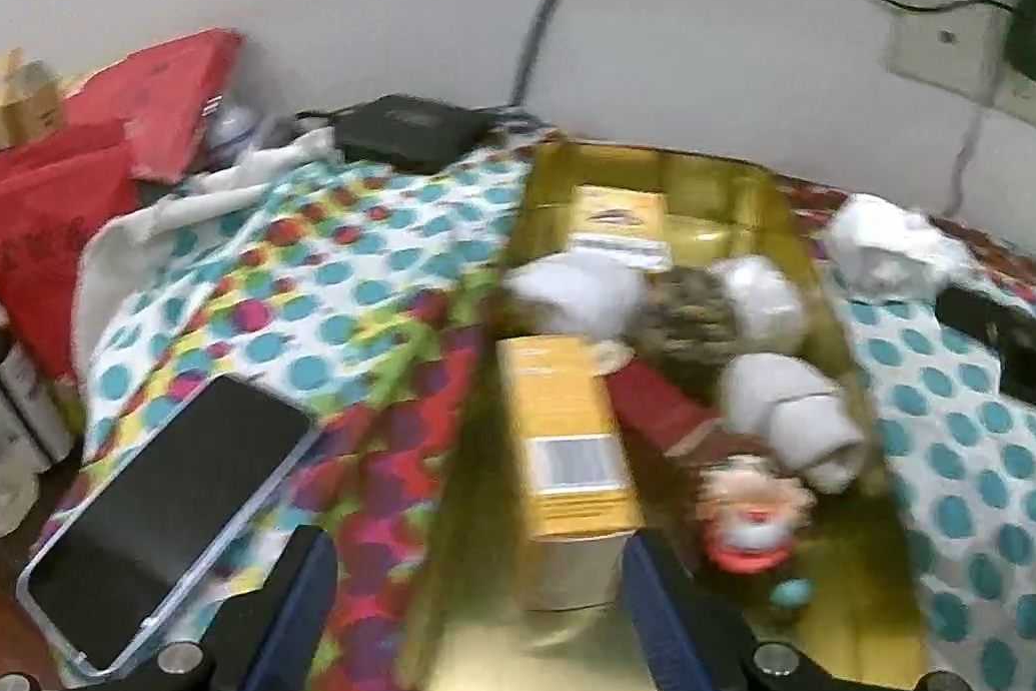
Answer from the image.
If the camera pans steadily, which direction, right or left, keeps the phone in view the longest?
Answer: left
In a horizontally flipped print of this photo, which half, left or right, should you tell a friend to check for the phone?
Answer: right
